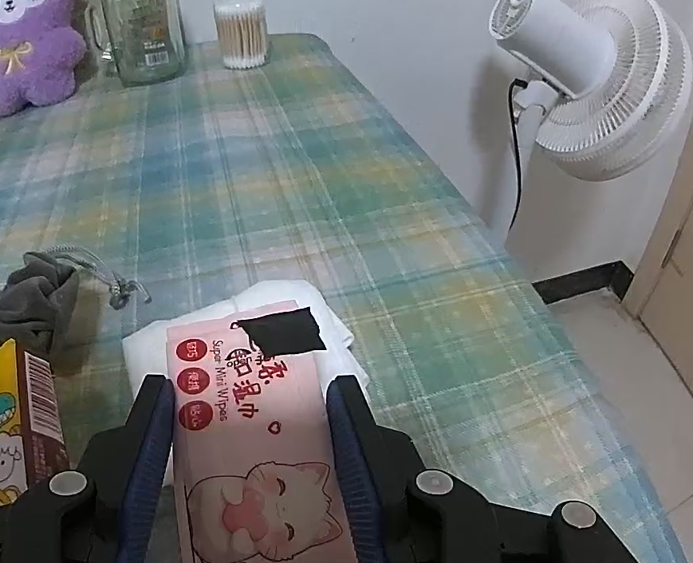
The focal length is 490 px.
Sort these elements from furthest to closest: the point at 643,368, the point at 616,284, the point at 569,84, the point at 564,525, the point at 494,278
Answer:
the point at 616,284 → the point at 643,368 → the point at 569,84 → the point at 494,278 → the point at 564,525

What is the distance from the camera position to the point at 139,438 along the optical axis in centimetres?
8.7

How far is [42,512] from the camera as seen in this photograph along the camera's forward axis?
6.1 centimetres

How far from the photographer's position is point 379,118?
395 mm

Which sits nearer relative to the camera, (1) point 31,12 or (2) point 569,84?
(1) point 31,12

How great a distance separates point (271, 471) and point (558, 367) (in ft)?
0.525

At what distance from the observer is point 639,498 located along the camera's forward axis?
0.545 ft

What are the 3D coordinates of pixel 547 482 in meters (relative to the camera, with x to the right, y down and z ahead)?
(0.084, 0.079, 0.175)

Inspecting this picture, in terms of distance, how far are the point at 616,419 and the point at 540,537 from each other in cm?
15.0

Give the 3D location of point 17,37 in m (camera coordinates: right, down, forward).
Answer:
(-0.342, -0.267, 0.393)

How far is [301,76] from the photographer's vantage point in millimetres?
462

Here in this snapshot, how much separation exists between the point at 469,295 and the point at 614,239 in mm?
1114

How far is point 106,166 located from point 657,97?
58.5cm

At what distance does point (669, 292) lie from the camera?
1076 millimetres

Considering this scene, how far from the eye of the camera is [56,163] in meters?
0.351

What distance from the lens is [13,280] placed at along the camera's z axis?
18.4 centimetres

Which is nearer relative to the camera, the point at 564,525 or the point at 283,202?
the point at 564,525

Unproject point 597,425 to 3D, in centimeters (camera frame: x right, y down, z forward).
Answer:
(11.4, 6.3, 19.2)

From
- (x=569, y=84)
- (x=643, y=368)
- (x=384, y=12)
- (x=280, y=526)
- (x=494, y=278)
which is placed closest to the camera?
(x=280, y=526)

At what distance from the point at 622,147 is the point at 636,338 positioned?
0.850 meters

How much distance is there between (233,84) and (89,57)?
0.694ft

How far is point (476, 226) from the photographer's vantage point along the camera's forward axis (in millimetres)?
290

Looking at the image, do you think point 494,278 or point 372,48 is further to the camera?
point 372,48
